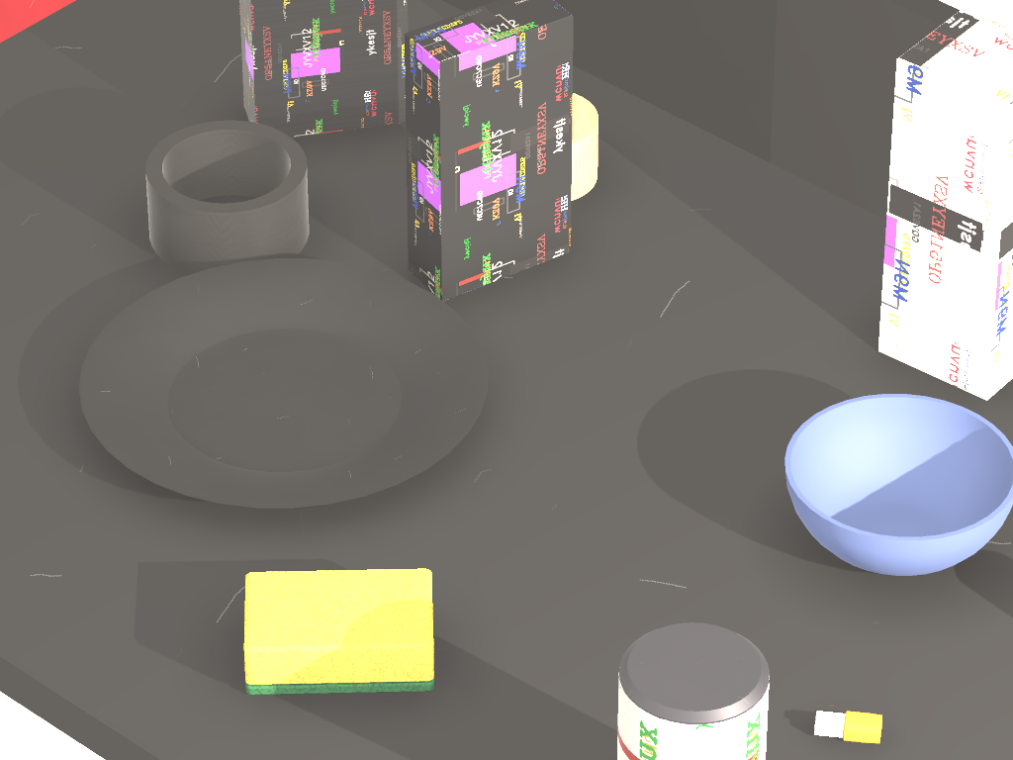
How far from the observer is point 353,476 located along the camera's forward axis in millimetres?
2494

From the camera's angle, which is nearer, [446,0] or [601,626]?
[601,626]

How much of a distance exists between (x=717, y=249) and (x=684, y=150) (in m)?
0.104

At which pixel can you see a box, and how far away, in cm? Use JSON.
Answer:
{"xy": [953, 207], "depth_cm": 250.7}

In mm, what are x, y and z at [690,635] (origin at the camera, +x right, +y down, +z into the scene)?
(91, 127, 2238)

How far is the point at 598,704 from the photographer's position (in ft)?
7.752

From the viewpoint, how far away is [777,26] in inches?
108.76

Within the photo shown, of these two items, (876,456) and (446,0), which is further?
(446,0)

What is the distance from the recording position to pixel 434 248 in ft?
8.610

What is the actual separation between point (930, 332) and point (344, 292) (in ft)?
1.118

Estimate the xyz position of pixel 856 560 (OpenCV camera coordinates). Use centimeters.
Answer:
(18.7, 9.6, 241.5)

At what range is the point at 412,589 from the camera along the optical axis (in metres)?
2.386

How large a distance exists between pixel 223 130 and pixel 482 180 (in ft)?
0.600

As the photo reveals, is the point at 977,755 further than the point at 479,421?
No

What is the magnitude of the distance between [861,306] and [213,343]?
378mm

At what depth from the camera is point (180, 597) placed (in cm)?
243.1

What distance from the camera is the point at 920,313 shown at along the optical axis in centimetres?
256.5

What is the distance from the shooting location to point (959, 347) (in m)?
2.559
